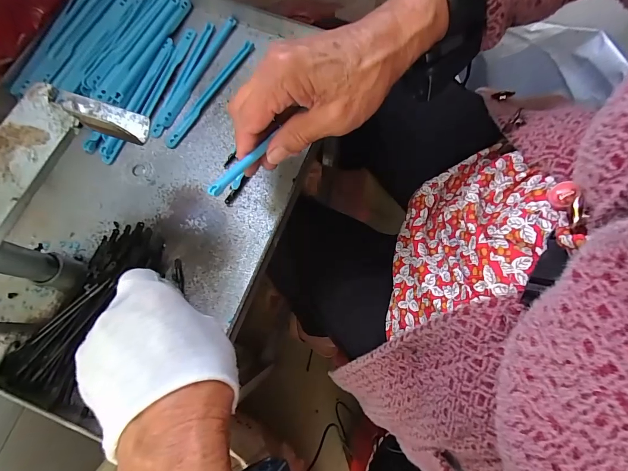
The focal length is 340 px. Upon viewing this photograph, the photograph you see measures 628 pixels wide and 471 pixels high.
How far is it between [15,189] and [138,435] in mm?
161

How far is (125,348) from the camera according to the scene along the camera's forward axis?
186 millimetres

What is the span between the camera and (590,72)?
63.8cm

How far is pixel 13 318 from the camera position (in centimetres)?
28.4

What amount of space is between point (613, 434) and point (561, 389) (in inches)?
1.11

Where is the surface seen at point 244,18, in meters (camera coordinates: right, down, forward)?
(-0.076, -0.237, 0.368)

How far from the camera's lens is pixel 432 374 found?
287 millimetres

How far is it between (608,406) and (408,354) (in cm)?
19.7

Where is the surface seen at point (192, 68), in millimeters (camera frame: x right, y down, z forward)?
(-130, -179, 359)

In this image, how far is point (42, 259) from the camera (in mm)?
249

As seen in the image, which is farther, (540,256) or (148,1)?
(148,1)

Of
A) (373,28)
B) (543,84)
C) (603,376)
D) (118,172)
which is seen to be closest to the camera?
(603,376)

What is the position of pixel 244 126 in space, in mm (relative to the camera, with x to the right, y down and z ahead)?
(-50, -79, 245)

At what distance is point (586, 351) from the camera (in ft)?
0.46

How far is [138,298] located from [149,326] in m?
0.02

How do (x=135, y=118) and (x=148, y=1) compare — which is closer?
(x=135, y=118)

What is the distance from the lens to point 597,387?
130 millimetres

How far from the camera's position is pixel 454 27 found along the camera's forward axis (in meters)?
0.25

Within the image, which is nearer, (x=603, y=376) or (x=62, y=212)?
(x=603, y=376)

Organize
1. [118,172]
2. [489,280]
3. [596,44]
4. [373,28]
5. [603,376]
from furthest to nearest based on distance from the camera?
[596,44] → [118,172] → [489,280] → [373,28] → [603,376]

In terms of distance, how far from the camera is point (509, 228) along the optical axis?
9.98 inches

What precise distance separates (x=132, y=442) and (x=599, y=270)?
235 millimetres

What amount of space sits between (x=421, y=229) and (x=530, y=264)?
104mm
